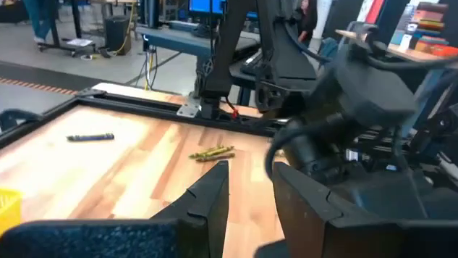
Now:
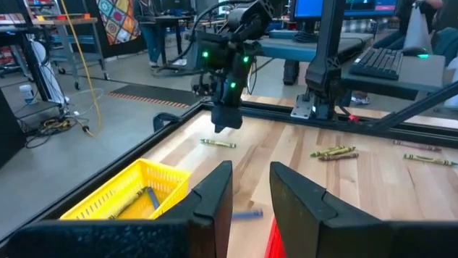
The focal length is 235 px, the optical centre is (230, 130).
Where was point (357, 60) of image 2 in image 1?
[248, 60]
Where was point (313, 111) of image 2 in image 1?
[199, 109]
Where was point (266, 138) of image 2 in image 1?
[147, 138]
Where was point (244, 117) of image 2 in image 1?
[127, 114]
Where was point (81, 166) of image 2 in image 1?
out of view
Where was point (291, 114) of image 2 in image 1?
[178, 113]
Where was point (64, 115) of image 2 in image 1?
out of view
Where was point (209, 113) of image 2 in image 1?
[86, 109]
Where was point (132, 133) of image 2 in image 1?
hidden
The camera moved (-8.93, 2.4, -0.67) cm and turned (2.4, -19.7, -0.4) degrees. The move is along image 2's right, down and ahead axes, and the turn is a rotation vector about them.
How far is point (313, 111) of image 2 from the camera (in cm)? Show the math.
In image 1: (199, 109)
Lens distortion: small
With the camera's turn undone = (199, 109) rotated by (-2.4, 19.7, 0.4) degrees = (281, 119)
Parallax in x = 281 - 313 = -32 px
Pixels from centre = 281 - 230 = 51 px
Depth = (focal length · move right - pixels from centre · move ahead) / parallax = (235 · (-8.93) - 51 · (-0.67)) / (-32) = (-2098.55 - (-34.17)) / (-32) = -2064.38 / (-32) = 64.5 cm
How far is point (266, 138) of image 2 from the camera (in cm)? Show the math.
In image 1: (147, 138)
Lens distortion: small
With the camera's turn undone = (147, 138) rotated by (-2.4, 19.7, 0.4) degrees = (231, 147)
Parallax in x = 231 - 266 = -35 px
Pixels from centre = 231 - 230 = 1 px
Depth = (focal length · move right - pixels from centre · move ahead) / parallax = (235 · (-8.93) - 1 · (-0.67)) / (-35) = (-2098.55 - (-0.67)) / (-35) = -2097.88 / (-35) = 59.9 cm
